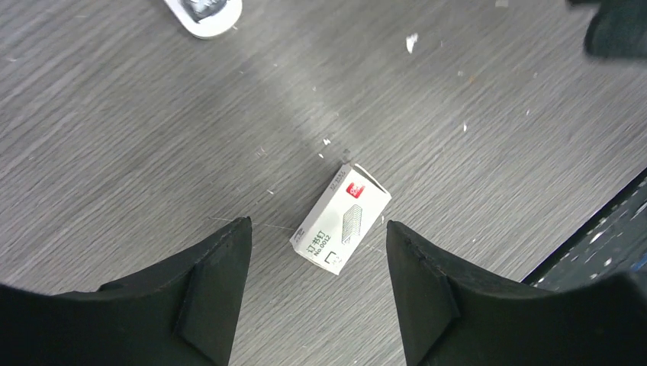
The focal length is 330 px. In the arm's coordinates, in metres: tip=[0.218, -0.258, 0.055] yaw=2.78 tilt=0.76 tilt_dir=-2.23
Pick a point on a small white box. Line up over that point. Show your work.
Small white box: pixel (342, 216)
Where the gripper would land: (299, 206)
Error right in the picture ~ 0.020 m
Error up in the picture ~ -0.003 m
Picture right, in the arm's axes = (cos(yaw), sin(yaw)) = (cos(2.78), sin(2.78)) = (-0.935, 0.354)
Picture up, in the arm's axes = (-sin(yaw), cos(yaw)) = (-0.354, -0.935)
Move = error right * picture right + error up * picture up = 0.020 * (-0.935, 0.354) + (-0.003) * (-0.354, -0.935) = (-0.018, 0.010) m
Target = tip + move = (0.218, -0.258) + (-0.018, 0.010) = (0.200, -0.248) m
Distance to move = sqrt((-0.018)**2 + 0.010**2) = 0.021 m
Lined up before moving (within 0.02 m)? 0.021 >= 0.02, so no
